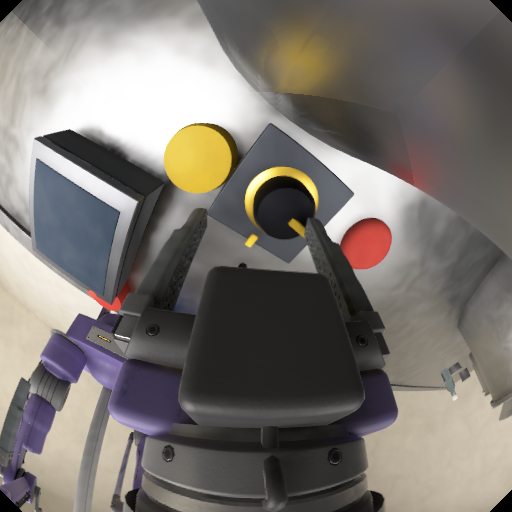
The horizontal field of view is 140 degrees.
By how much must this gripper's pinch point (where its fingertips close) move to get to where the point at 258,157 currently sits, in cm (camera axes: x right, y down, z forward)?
(0.1, -6.1, 0.7)

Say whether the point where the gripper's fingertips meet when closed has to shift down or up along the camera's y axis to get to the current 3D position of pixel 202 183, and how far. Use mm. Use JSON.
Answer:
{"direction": "up", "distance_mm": 39}

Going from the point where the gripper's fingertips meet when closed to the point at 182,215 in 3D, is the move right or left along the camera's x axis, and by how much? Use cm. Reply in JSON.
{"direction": "left", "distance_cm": 8.9}

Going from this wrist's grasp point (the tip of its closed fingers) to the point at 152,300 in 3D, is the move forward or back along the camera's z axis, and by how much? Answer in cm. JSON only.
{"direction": "back", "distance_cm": 9.0}

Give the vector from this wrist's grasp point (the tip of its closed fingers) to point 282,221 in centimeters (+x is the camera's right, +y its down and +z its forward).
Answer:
(2.1, -0.1, 0.6)

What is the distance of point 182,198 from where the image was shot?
0.741 feet

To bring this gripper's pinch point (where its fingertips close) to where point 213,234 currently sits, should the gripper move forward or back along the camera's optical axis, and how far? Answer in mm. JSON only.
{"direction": "forward", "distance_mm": 87}

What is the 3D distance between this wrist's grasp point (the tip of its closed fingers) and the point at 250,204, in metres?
0.036

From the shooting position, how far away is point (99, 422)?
355mm

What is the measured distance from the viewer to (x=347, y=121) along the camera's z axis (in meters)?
0.068

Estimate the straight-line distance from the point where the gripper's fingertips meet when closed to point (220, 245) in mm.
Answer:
108

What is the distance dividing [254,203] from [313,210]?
1.99 inches

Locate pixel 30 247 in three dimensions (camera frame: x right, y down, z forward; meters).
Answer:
(-0.463, -0.017, 0.247)

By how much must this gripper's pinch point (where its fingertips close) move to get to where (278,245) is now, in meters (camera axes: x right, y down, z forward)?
(0.024, 0.016, 0.061)

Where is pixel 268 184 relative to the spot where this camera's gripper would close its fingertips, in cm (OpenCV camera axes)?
(1.0, -3.2, 0.1)

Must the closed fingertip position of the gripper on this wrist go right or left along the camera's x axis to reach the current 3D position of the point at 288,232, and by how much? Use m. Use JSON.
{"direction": "right", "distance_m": 0.027}

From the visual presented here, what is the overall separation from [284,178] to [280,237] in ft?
0.171

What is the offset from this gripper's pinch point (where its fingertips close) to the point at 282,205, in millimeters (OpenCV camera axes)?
(21, -13, -2)

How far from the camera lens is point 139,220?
19.6 centimetres

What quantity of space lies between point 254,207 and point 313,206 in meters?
0.050
